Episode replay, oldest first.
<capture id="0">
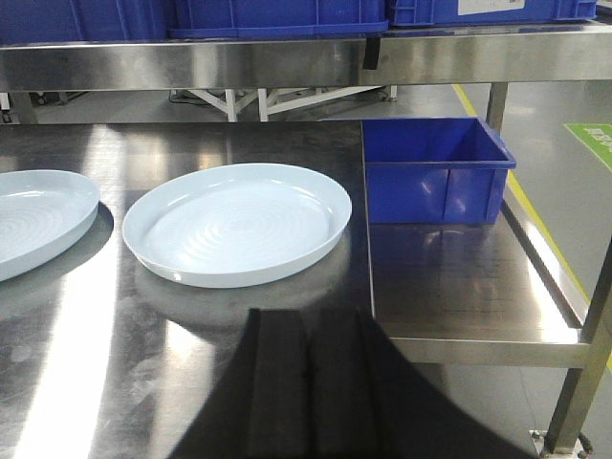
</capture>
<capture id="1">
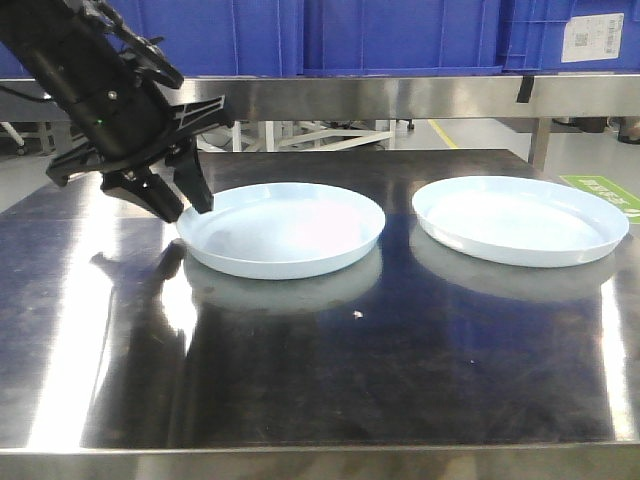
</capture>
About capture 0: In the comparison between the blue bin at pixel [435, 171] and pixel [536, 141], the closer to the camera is the blue bin at pixel [435, 171].
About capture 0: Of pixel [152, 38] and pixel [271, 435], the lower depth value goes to pixel [271, 435].
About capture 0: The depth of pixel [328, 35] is 0.629 metres.
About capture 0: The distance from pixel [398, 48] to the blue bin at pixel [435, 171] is 0.457 metres.
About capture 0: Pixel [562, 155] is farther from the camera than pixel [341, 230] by 1.625 metres.
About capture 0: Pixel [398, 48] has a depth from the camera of 0.585 metres.
